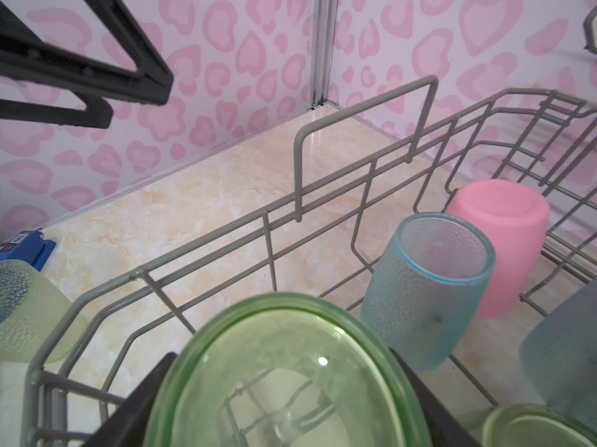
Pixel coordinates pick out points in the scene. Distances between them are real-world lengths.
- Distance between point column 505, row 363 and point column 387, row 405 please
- 28 centimetres
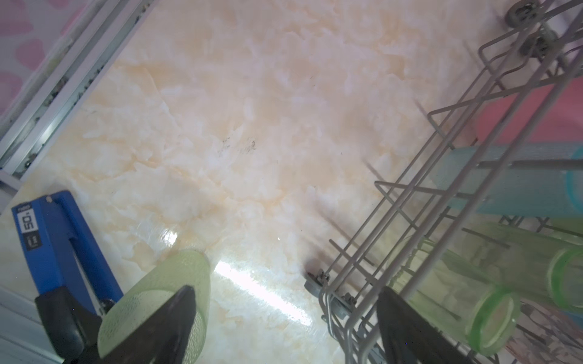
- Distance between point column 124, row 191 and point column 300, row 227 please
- 22 centimetres
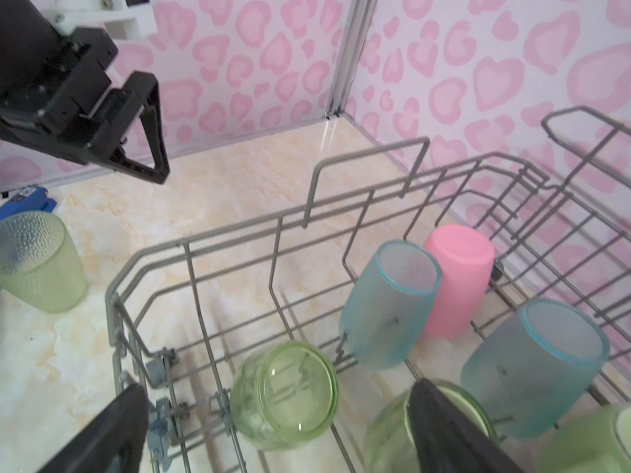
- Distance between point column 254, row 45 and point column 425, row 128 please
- 36 centimetres
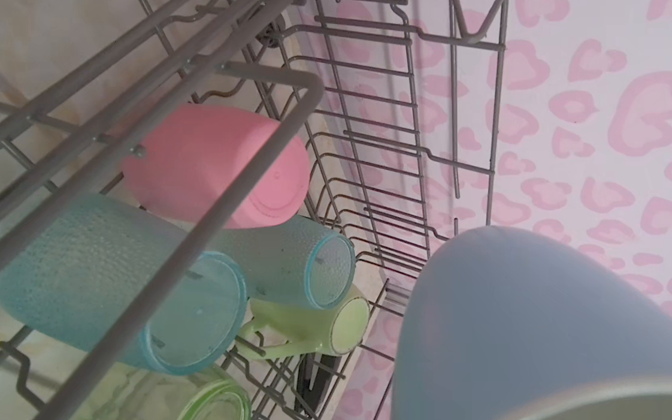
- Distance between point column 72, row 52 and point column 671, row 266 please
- 68 centimetres
